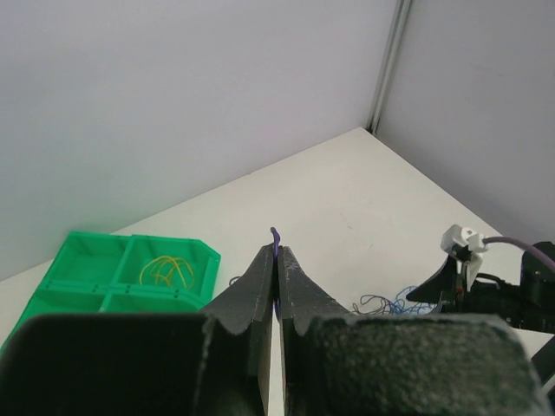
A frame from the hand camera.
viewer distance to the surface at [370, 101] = 39.4 inches
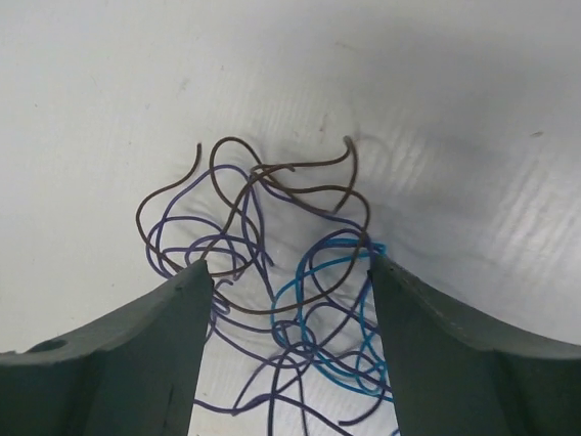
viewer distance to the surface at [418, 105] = 6.5 inches
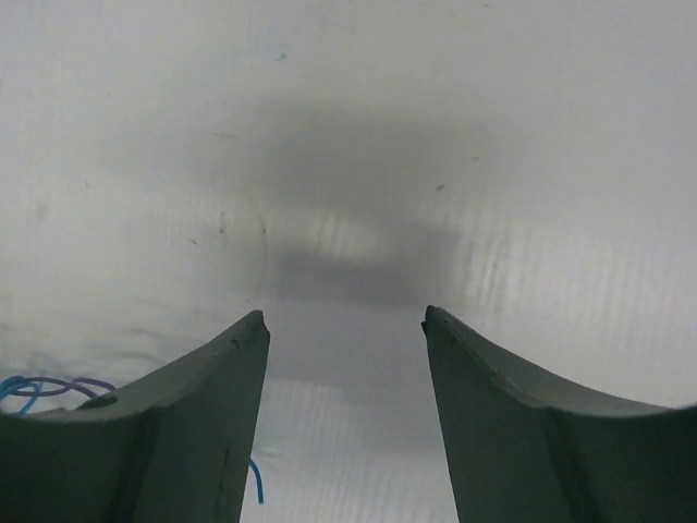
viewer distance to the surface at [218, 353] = 4.0 inches
